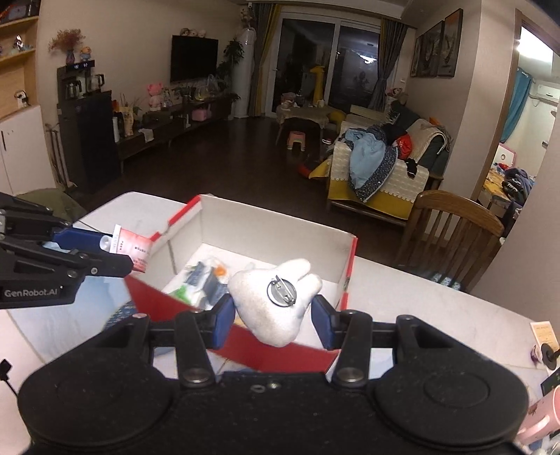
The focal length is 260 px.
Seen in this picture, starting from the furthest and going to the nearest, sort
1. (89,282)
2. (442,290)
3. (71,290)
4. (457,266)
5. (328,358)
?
(457,266)
(442,290)
(89,282)
(328,358)
(71,290)

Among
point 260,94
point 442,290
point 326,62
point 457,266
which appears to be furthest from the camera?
point 260,94

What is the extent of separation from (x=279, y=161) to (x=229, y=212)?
2.51 m

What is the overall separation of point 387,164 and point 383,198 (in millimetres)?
281

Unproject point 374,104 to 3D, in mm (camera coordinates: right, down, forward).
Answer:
(1736, -2344, 3867)

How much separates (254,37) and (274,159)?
2730 mm

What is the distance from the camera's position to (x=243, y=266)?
1.534 ft

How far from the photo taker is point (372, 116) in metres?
3.77

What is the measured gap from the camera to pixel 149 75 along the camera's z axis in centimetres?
243.1

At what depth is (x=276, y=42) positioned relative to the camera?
3.74 m

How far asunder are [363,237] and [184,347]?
1878mm

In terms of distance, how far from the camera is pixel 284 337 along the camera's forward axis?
5.10 inches

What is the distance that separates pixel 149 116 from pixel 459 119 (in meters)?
3.10

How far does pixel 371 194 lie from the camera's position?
1.65m

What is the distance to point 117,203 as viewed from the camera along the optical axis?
1.939 ft

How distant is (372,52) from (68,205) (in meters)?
4.75

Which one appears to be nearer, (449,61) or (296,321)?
(296,321)

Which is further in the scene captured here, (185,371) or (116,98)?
(116,98)

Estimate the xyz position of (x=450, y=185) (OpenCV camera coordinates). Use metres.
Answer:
(1.323, -0.400, 1.607)

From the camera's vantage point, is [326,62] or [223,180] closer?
[223,180]

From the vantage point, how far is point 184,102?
3109 millimetres

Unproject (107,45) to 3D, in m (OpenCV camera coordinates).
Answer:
(-1.677, -1.942, 1.653)

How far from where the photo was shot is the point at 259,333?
0.13m
